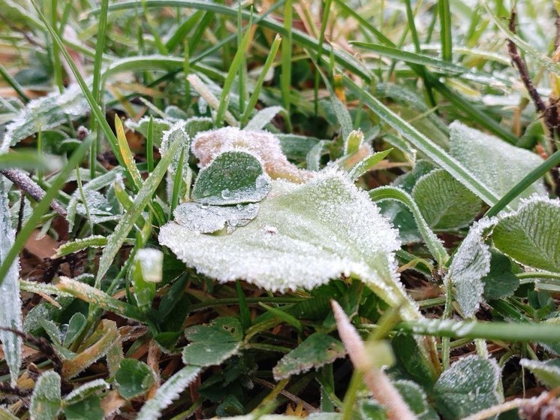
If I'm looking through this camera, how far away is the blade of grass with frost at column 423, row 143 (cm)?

16.3 cm

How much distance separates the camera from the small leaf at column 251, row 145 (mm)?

160 mm

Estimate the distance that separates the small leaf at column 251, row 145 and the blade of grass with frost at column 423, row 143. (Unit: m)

0.037 m

